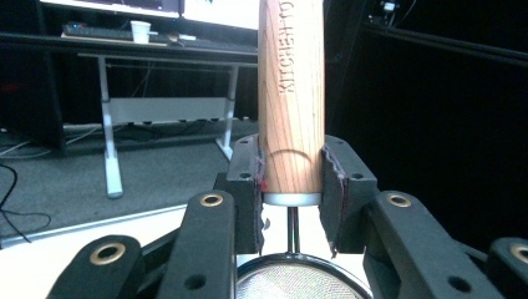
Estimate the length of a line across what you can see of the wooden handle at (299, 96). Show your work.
True size ~ 2.4 cm
Opposite edges: (259, 96), (323, 96)
Size in the image = 323 - 259 = 64 px
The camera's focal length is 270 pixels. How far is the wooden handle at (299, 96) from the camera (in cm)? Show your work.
Depth = focal length * true size / size in the image = 270 * 2.4 / 64 = 10.1 cm
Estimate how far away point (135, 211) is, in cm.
129.6
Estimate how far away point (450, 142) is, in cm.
126.2
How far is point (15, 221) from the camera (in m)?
1.14
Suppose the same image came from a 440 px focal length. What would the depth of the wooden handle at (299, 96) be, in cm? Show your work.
Depth = focal length * true size / size in the image = 440 * 2.4 / 64 = 16.5 cm
